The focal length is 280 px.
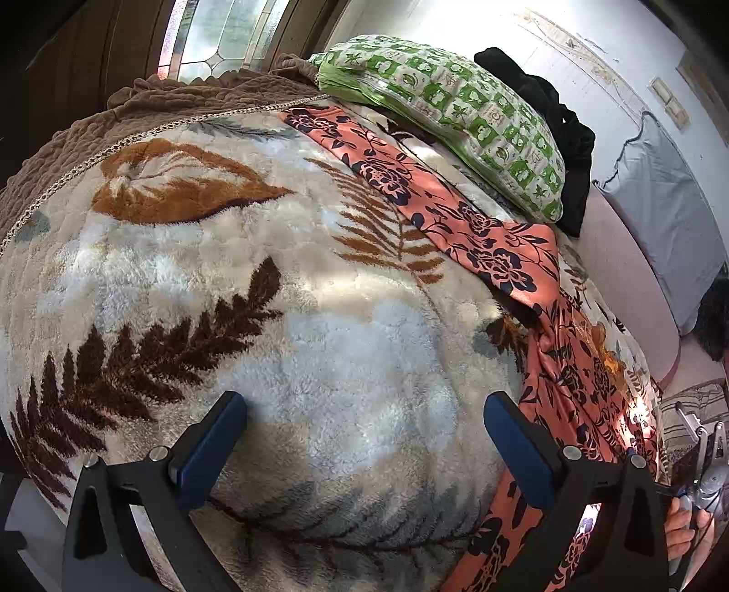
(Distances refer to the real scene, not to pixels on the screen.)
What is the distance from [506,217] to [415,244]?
8.45 inches

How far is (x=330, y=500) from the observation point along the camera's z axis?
101 millimetres

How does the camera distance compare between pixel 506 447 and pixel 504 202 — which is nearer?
pixel 506 447

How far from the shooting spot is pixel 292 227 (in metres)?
0.17

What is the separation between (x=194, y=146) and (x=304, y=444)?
0.784ft

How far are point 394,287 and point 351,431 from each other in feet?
0.28

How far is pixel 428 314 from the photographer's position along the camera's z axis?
16.5 cm

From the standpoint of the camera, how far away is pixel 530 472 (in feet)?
0.22

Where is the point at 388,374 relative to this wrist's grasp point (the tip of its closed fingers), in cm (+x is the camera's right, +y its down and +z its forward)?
(1.3, -0.4, 0.8)

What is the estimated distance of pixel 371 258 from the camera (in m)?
0.18

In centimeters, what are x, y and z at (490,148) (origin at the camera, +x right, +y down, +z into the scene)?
(20.2, -26.4, 35.7)

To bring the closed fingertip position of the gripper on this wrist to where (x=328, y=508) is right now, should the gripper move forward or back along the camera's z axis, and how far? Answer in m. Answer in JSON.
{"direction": "back", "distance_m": 0.032}

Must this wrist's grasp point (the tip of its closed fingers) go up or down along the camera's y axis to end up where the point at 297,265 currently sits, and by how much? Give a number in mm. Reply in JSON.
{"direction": "up", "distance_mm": 63}

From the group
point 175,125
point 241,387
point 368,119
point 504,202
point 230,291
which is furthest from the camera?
point 504,202

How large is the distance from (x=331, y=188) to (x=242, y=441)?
209 mm

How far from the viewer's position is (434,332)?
16.2 cm

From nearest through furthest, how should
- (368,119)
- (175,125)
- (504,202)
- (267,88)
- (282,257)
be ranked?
(282,257) < (175,125) < (267,88) < (368,119) < (504,202)

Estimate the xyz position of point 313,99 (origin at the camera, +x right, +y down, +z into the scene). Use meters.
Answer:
(-0.079, -0.342, 0.346)

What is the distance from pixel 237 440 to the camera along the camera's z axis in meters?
0.10

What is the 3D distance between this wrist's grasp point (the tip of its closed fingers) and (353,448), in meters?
0.03

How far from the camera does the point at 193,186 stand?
15.3 centimetres

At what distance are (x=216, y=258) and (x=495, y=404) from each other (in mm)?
155

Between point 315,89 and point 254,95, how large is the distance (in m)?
0.16

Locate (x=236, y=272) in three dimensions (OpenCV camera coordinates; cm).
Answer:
(-6.9, -2.2, 14.0)

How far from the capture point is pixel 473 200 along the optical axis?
35.8 cm

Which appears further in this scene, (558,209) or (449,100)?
(558,209)
